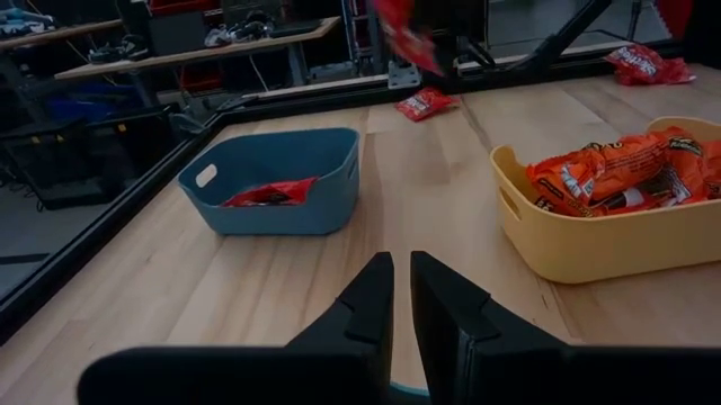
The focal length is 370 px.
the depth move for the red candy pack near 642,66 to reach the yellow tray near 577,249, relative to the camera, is closer
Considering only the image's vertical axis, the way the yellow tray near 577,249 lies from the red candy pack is down.
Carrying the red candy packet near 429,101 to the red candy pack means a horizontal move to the right in the frame.
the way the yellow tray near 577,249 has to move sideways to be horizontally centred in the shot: left.
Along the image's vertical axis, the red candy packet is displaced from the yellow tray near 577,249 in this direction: up.
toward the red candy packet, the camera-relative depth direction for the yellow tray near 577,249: farther
